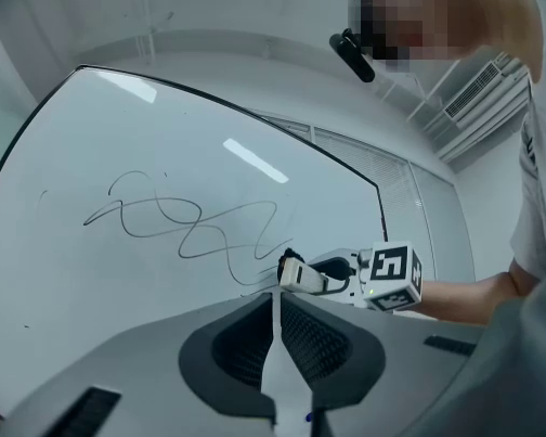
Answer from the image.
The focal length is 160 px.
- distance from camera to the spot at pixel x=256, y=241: 32.3 cm.
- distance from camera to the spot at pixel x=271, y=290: 30.9 cm.
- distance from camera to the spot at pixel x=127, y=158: 23.4 cm.
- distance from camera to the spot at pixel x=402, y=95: 152.8 cm.
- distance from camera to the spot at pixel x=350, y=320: 6.8 cm.
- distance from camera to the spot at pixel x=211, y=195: 30.2 cm.
